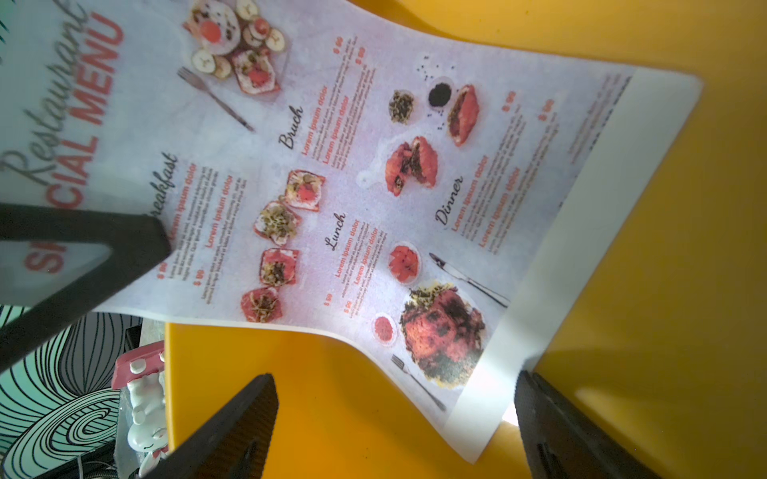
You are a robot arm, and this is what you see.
1. State the distance between the gripper fingertips and the white DIM SUM INN menu. Answer in mm. No need to be exact.
About 78 mm.
